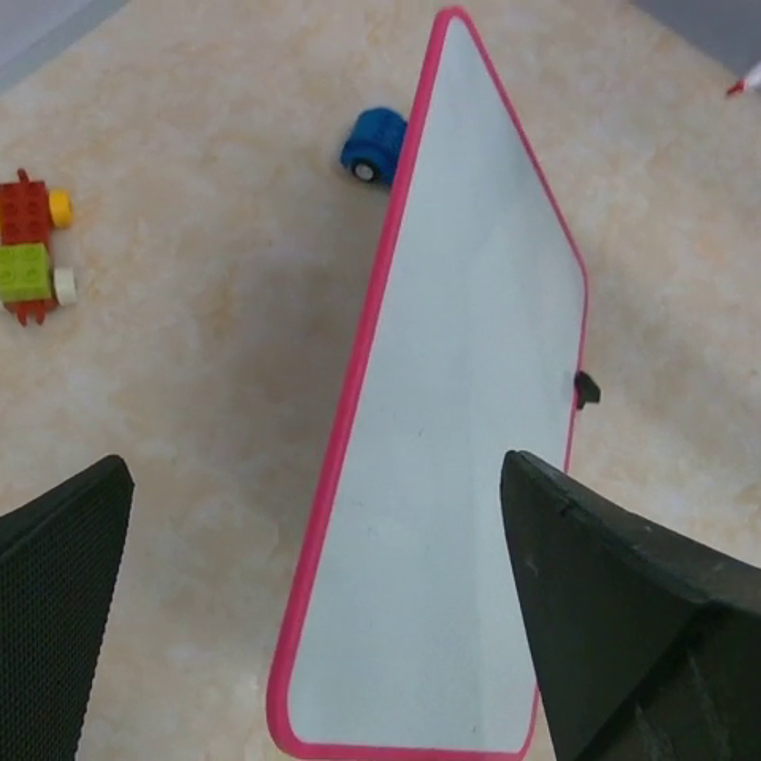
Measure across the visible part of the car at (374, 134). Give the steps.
True span ~ 6.1 cm
Edge pixels: (364, 180), (381, 106)
Apparent span = sqrt((381 - 364)**2 + (180 - 106)**2) = 76 px
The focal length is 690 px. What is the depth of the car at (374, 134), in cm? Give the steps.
Distance = focal length * true span / apparent span = 690 * 6.1 / 76 = 55.4 cm
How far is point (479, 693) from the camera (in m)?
0.36
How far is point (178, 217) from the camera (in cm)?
53.6
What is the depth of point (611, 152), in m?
0.62
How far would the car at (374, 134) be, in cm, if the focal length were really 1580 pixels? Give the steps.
Distance = focal length * true span / apparent span = 1580 * 6.1 / 76 = 126.8 cm
